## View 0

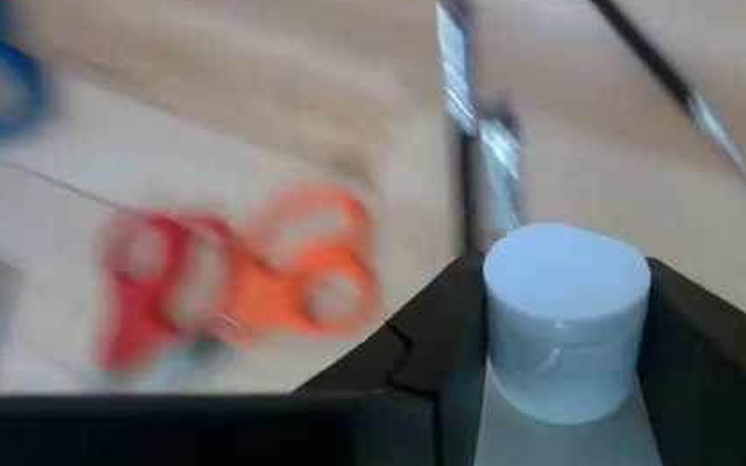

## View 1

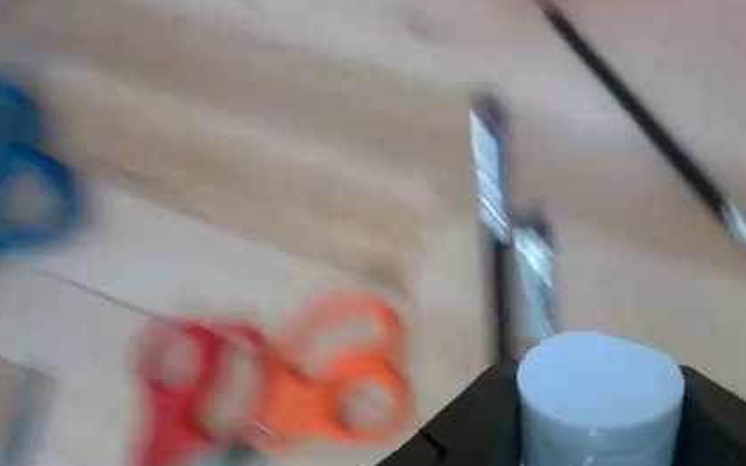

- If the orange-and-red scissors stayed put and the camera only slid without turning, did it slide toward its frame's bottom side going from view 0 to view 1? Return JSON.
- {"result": "no"}
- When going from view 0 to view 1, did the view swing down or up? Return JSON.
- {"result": "up"}
